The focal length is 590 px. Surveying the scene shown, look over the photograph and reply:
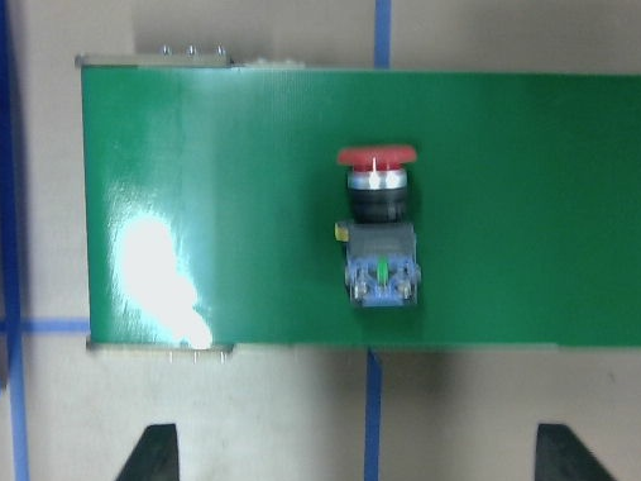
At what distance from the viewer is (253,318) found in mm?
319

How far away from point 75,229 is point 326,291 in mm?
178

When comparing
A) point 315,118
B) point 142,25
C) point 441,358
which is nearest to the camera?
point 315,118

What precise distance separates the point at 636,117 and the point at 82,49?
1.065 feet

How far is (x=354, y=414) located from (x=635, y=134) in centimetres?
24.3

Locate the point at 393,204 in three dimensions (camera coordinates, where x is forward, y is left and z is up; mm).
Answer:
(306, -38, 19)

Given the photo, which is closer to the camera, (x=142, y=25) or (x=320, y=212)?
(x=320, y=212)

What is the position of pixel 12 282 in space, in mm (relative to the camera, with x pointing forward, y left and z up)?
(385, 203, -28)

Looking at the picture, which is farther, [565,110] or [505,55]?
[505,55]

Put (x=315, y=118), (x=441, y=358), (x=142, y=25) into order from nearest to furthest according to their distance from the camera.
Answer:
(x=315, y=118) → (x=142, y=25) → (x=441, y=358)

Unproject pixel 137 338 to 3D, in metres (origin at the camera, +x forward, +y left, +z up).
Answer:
(0.320, 0.100, -0.053)

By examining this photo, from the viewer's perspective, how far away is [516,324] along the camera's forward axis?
321 millimetres

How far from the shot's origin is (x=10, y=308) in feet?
1.271

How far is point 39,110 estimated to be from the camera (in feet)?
1.212

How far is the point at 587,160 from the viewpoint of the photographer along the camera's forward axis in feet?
1.014

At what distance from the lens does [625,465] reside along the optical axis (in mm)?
409

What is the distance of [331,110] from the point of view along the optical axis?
0.304 metres

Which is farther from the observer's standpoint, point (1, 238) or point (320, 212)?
point (1, 238)

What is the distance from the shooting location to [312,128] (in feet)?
1.001

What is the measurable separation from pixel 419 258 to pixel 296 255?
0.216 feet

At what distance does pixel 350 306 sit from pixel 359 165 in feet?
0.251

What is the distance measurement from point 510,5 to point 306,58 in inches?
5.18

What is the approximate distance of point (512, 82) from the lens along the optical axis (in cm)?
30.2
